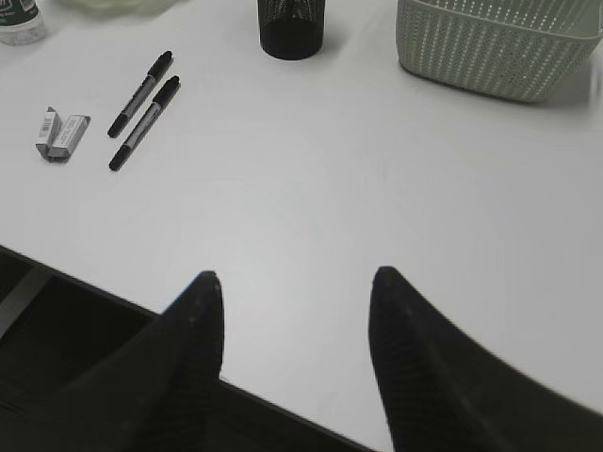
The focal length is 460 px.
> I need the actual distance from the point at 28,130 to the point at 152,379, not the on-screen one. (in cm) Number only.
47.1
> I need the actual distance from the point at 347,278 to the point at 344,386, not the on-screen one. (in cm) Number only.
8.2
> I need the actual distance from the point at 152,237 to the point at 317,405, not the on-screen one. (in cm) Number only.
18.9
